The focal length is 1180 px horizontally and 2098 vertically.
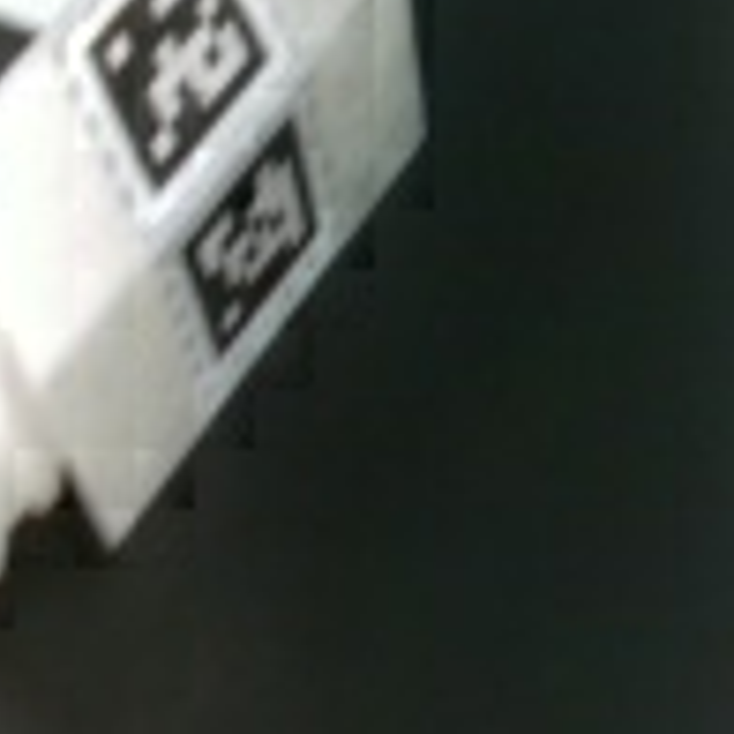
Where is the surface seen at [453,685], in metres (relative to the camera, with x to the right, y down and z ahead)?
(0.013, 0.027, 0.178)

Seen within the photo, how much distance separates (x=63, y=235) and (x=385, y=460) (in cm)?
5.1

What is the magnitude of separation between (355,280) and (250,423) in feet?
0.070

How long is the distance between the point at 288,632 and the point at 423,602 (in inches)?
0.80

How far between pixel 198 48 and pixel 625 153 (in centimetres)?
7.1

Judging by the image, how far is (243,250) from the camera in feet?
0.607

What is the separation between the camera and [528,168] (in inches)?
7.85

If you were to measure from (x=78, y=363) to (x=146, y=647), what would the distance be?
0.030 metres

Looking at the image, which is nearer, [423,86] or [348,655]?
[348,655]

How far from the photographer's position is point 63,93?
0.593ft

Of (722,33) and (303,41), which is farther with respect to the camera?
(722,33)

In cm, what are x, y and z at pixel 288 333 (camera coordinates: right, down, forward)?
(-1.3, -0.3, 19.9)

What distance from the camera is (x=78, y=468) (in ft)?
0.597

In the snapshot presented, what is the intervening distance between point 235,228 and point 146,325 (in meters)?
0.015

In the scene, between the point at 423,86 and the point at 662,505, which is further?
the point at 423,86

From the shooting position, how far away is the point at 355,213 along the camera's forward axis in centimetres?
20.0

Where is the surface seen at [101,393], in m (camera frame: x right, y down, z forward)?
(-0.037, 0.002, 0.178)

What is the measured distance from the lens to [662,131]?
19.7cm

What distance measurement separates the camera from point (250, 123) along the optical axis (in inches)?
6.89

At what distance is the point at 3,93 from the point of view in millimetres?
182

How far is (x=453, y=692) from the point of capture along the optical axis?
0.178m
